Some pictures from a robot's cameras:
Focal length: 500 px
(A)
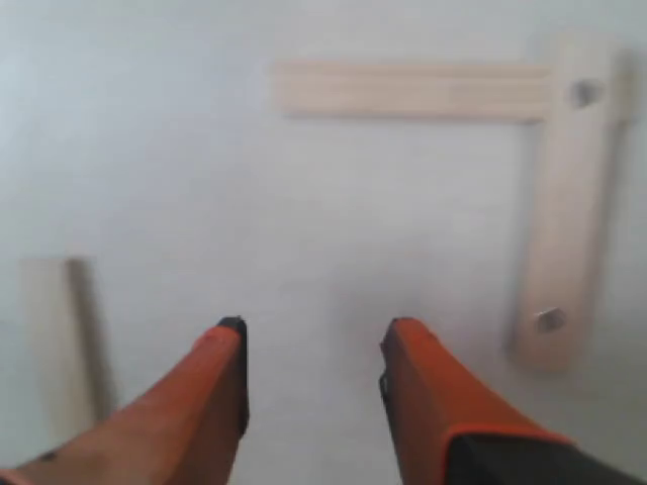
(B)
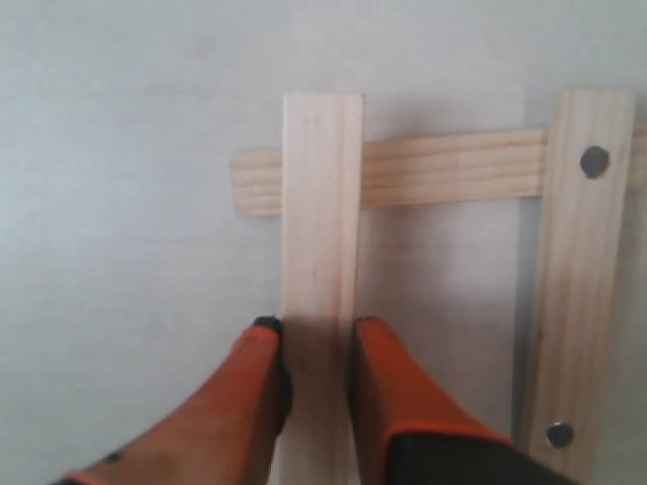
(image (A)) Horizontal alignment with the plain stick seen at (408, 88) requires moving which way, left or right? Right
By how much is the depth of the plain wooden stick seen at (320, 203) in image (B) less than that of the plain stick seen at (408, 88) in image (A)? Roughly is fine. 0.05 meters
